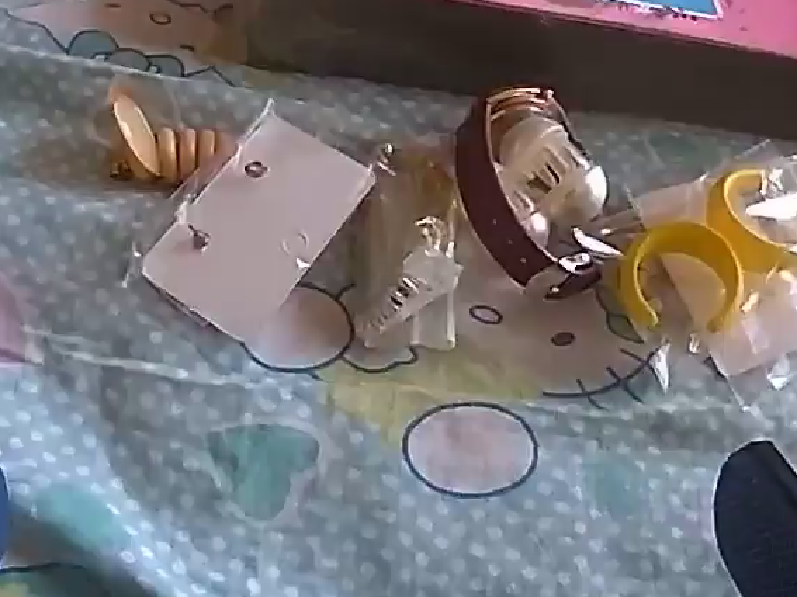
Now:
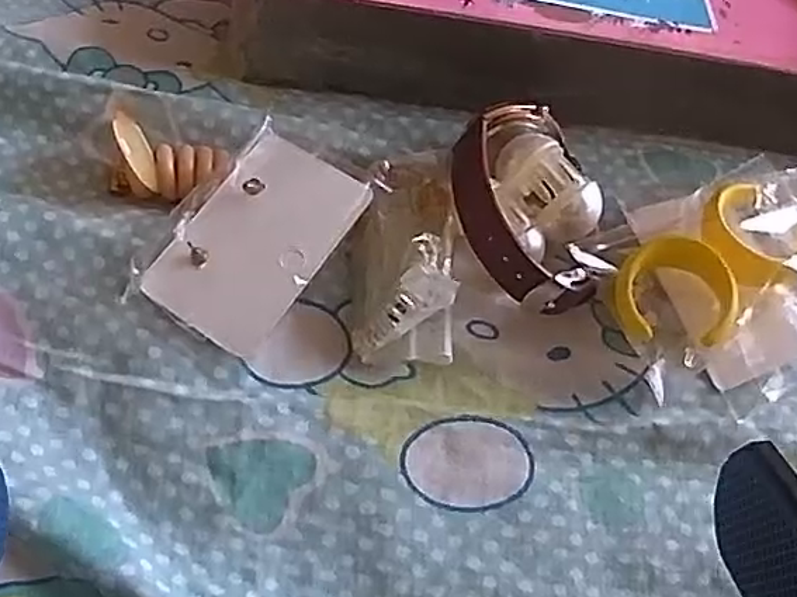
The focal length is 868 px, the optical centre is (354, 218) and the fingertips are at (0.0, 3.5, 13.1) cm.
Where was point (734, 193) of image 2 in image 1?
[739, 178]
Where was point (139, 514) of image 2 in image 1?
[140, 501]
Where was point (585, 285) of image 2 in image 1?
[589, 270]
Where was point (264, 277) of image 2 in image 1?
[266, 260]
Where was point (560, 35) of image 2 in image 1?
[565, 20]
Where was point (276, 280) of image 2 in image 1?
[278, 263]
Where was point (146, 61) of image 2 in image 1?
[149, 44]
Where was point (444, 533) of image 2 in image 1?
[448, 520]
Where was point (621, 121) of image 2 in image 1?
[627, 106]
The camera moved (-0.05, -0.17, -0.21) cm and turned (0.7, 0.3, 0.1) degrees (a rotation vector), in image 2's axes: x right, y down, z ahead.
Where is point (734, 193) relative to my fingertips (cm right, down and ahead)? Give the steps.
In image 1: (739, 178)
Lens distortion: too large to triangulate
Estimated depth ≈ 25.7 cm
Right of the camera ≈ 12.1 cm
Down from the camera ≈ -0.8 cm
Offset = (right, down, depth) - fingertips = (12.1, -0.8, 25.7) - (0.0, 3.5, 13.1) = (12.1, -4.3, 12.6) cm
Between the fingers? no
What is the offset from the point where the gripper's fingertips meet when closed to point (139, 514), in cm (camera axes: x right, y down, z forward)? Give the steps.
In image 1: (140, 501)
Lens distortion: too large to triangulate
Estimated depth ≈ 20.9 cm
Right of the camera ≈ -5.5 cm
Down from the camera ≈ 7.6 cm
Offset = (right, down, depth) - fingertips = (-5.5, 7.6, 20.9) - (0.0, 3.5, 13.1) = (-5.5, 4.1, 7.8) cm
Between the fingers? no
